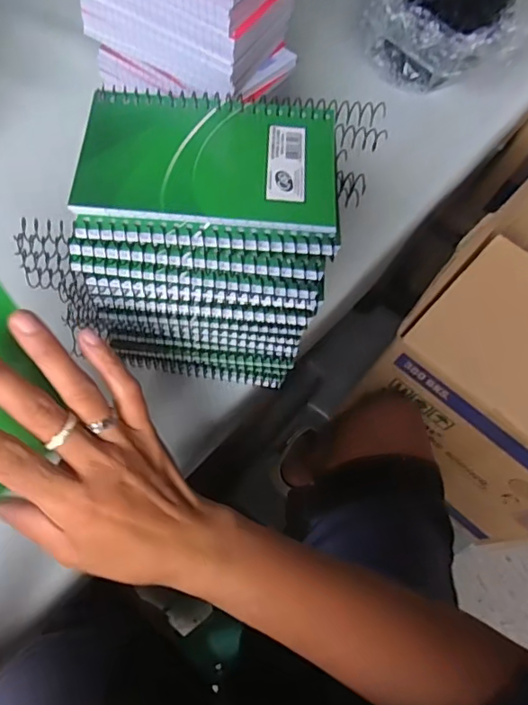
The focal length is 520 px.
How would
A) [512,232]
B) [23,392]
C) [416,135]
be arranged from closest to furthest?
1. [23,392]
2. [416,135]
3. [512,232]

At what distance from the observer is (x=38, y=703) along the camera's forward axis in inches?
16.72

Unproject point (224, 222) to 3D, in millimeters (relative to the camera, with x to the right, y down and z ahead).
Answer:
(-21, -63, 257)

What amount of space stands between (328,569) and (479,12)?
1.787 feet

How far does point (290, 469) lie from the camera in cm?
95.6

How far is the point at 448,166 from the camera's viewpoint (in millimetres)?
575

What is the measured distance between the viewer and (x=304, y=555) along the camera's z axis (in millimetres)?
300

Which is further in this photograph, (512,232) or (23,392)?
(512,232)

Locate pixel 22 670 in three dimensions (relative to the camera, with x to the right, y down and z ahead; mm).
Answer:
(-229, 302, 446)

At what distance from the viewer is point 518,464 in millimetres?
598

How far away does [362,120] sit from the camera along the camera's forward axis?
1.881 feet

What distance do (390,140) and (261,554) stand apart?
0.45 metres

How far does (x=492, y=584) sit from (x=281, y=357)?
3.421ft

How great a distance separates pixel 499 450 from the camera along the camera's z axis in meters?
0.60

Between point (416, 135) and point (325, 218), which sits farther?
point (416, 135)

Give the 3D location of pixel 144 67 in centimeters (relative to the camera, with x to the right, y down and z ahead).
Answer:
(-9.4, -21.5, 39.9)

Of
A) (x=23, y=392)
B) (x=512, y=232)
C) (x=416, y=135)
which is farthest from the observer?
(x=512, y=232)

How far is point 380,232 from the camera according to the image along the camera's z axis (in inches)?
23.24

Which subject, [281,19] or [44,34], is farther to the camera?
[44,34]

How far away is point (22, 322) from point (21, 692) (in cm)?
40.3

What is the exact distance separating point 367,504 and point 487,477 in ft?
0.69

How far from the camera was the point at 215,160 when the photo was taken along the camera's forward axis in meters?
0.27

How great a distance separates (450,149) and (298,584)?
0.47 meters
